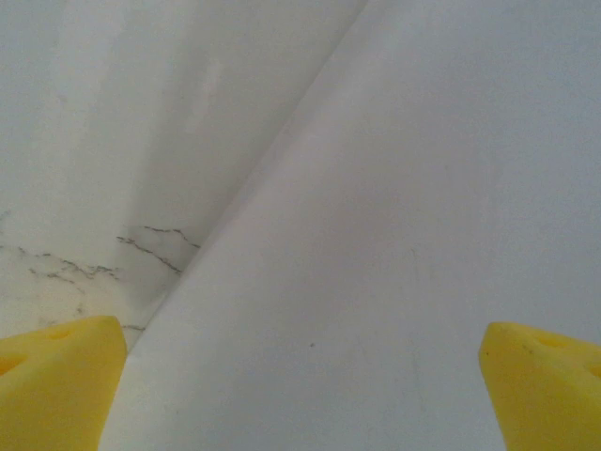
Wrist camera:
Query: Looking at this photo, is point 124,332 or point 502,236 farther from where the picture was taken?
Result: Farther: point 502,236
Query: Which is nearer to us in this shot, point 249,402 or point 446,371?
Result: It's point 249,402.
Query: Judge whether point 242,207 lies more than 22 centimeters away from the camera. Return a boolean.
Result: false
Query: Depth estimate for point 240,89, please. (Unit: centimeters) Roughly is fine.
Result: Depth: 10 centimeters.
Query: Depth to point 233,184, please. (Unit: centimeters) Roughly is fine.
Result: Point 233,184 sits about 10 centimeters away.
